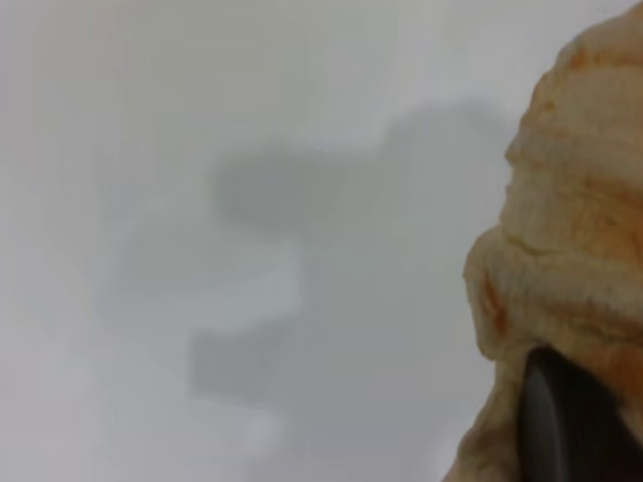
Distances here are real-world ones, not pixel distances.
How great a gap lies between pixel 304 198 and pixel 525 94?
0.097 metres

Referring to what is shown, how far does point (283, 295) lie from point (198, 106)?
83 mm

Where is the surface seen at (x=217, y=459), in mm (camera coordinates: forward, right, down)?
(283, -43, 90)

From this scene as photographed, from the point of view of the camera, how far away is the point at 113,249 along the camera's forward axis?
27.9cm

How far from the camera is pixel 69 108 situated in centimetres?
27.7

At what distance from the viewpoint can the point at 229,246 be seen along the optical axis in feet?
0.913

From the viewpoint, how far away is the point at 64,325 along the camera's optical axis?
0.923ft

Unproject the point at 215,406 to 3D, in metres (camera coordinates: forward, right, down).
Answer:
(0.282, -0.043, 0.068)

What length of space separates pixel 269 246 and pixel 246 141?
0.043m

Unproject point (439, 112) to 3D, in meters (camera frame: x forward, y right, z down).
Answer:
(0.274, 0.047, -0.052)

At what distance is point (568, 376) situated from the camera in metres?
0.113

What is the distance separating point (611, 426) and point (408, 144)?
188 millimetres

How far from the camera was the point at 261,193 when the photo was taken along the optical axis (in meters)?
0.277

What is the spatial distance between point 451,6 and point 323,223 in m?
0.100

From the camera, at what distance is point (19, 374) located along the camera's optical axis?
0.928ft

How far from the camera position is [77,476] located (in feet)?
0.934

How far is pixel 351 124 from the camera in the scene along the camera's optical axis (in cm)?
27.5

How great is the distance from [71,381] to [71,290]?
3.7 centimetres
